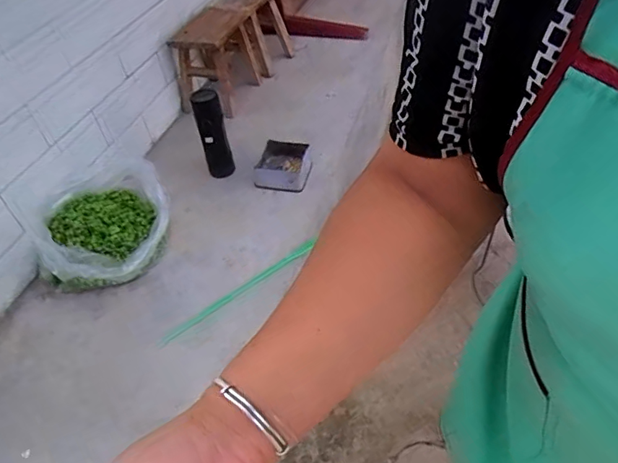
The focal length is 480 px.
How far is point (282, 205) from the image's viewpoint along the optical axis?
1104mm

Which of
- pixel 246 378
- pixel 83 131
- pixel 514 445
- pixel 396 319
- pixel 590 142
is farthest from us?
pixel 83 131

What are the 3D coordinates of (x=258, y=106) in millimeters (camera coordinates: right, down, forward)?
(-145, -361, 1390)

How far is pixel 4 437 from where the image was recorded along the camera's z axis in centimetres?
76.6

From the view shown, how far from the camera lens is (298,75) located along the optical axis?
1521mm

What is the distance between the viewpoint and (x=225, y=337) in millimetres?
875

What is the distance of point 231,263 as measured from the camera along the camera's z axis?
0.993 metres

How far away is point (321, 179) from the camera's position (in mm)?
1167

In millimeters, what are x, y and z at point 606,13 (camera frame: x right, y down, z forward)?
(98, -71, 158)

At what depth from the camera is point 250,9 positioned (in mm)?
1374

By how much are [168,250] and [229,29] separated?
0.658m

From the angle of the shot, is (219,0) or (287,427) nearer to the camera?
(287,427)

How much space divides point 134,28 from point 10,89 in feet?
1.193

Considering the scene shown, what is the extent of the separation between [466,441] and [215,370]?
424 millimetres

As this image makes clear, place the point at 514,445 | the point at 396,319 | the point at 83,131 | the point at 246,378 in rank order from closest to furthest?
the point at 246,378 → the point at 396,319 → the point at 514,445 → the point at 83,131

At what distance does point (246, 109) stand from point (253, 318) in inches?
27.36

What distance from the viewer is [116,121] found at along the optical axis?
115.7 cm

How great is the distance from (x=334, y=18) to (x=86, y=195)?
3.762ft

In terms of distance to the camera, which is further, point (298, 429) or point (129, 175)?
point (129, 175)

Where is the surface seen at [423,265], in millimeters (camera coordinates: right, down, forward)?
(72, 21, 303)

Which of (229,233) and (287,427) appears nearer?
(287,427)

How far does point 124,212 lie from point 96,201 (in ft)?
0.213

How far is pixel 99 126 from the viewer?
1.102 m
